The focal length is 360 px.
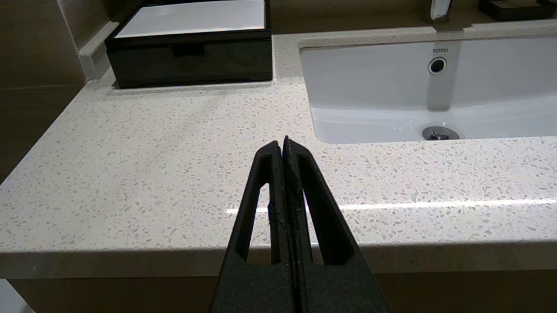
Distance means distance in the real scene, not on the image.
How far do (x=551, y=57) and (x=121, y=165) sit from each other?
69.1 cm

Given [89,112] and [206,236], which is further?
[89,112]

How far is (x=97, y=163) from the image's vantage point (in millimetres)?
355

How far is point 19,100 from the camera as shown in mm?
522

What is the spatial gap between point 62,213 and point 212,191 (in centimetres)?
13.4

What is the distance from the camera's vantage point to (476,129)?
2.106ft

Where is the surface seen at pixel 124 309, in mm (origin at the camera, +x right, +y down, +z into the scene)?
(-154, 153, 341)

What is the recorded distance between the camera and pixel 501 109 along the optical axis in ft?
2.188

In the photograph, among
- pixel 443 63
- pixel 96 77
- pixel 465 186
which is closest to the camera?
pixel 465 186

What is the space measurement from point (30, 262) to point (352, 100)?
547mm

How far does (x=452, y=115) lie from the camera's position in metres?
0.674

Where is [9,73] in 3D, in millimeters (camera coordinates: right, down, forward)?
(-391, -120, 495)

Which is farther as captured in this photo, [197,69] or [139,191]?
[197,69]

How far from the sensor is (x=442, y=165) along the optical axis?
0.342m

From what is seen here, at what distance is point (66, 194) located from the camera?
12.63 inches

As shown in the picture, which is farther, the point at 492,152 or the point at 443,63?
the point at 443,63

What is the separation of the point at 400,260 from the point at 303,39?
43.6cm

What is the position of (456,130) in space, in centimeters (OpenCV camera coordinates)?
(30.7, -4.5, 64.6)

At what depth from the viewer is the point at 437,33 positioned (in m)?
0.614

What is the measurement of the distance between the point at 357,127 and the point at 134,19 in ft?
1.316

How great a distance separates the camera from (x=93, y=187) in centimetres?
32.7

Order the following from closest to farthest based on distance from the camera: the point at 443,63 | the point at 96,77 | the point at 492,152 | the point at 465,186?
the point at 465,186 → the point at 492,152 → the point at 96,77 → the point at 443,63

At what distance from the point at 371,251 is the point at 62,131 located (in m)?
0.364
